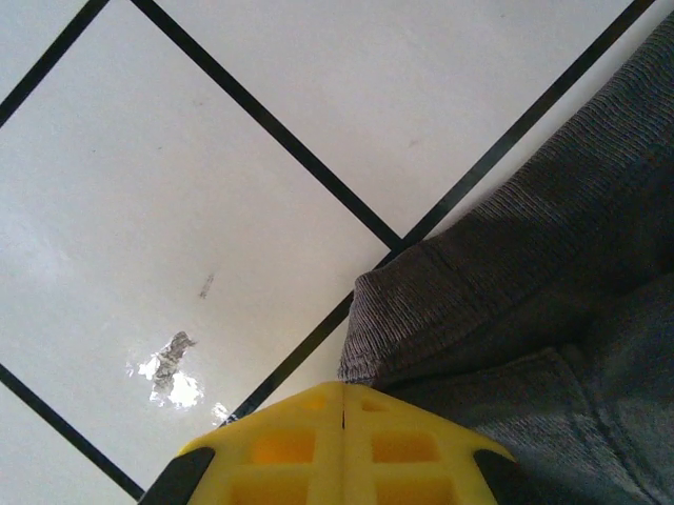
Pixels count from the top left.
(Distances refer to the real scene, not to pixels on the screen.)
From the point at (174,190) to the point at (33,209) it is 3.9 centimeters.
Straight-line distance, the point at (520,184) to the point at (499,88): 2.5 centimeters.
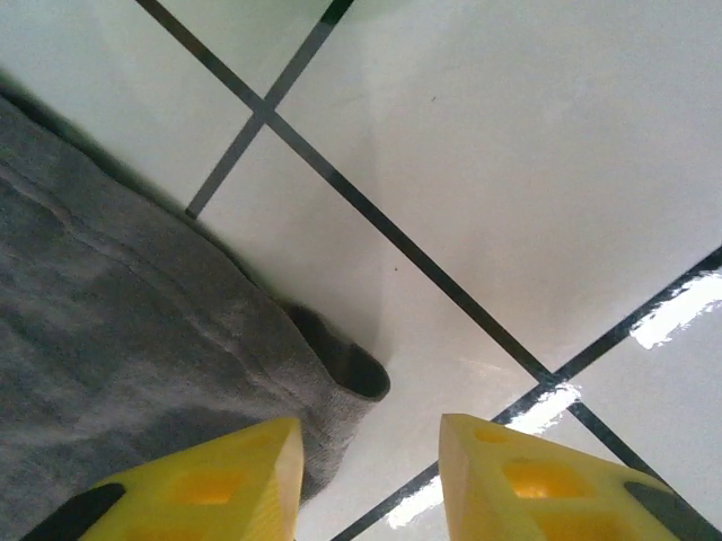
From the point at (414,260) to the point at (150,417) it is 9.9 centimeters.
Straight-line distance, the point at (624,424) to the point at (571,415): 1.3 centimeters.
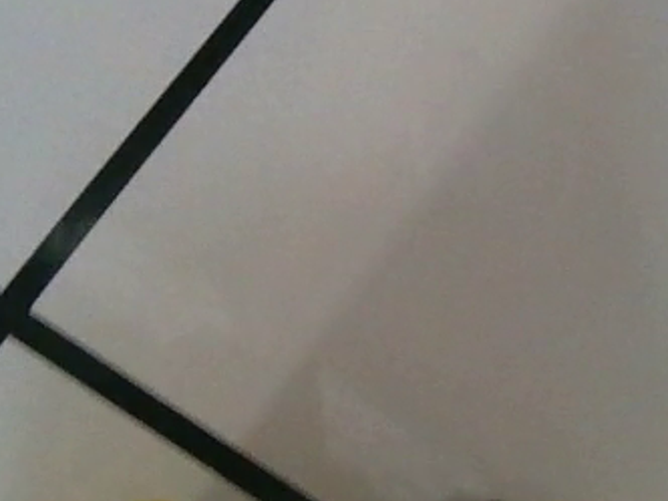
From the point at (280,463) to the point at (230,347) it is 1.6 centimeters.
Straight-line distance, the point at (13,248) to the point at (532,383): 6.9 centimeters.
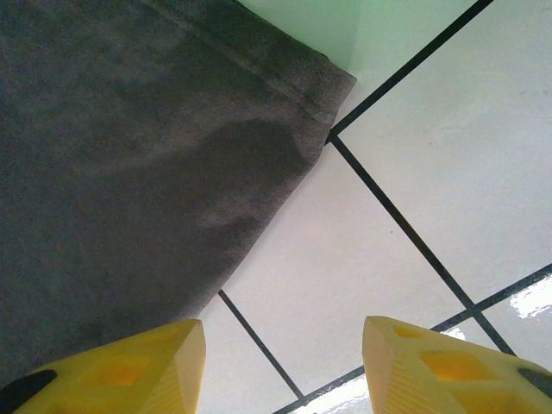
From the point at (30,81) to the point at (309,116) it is 17.7 centimeters.
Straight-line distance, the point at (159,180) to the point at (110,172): 3.5 centimeters.
